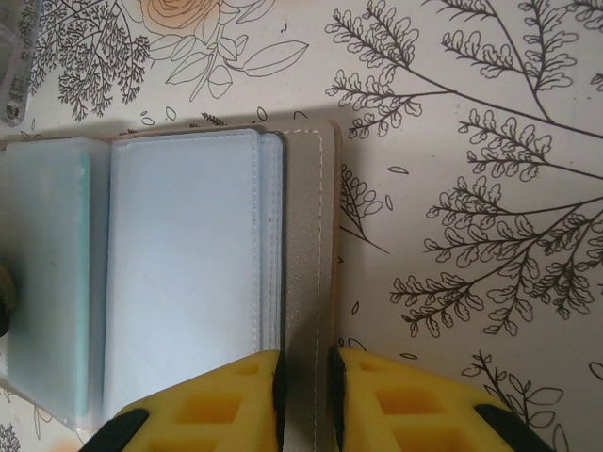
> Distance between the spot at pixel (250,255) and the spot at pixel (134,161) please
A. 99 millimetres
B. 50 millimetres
B
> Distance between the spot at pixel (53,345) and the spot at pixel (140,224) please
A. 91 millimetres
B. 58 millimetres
B
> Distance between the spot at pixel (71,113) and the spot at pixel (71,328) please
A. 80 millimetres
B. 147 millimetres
A
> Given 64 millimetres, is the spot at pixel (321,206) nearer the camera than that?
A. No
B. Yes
A
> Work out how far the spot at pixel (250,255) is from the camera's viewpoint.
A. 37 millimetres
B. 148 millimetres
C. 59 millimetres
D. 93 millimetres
D
